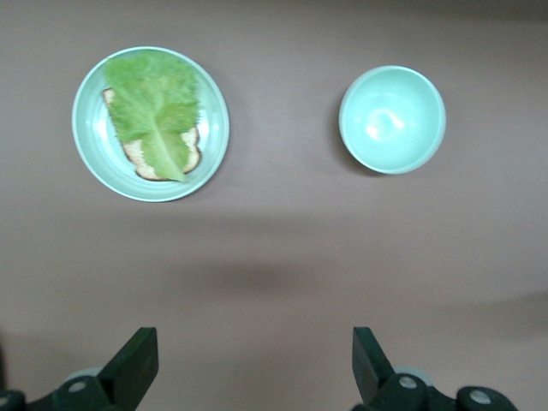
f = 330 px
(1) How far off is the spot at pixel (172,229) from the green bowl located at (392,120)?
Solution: 34.8 cm.
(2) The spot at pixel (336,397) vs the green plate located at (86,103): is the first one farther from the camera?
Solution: Yes.
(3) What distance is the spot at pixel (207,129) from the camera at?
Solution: 45.3 cm.
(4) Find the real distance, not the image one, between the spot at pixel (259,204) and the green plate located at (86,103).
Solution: 26.3 cm.
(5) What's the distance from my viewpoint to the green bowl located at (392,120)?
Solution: 46.2 cm.
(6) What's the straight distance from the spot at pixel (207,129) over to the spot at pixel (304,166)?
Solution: 14.4 cm.
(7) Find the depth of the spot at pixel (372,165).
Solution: 43.8 cm.
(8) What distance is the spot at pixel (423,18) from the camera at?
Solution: 46.1 cm.
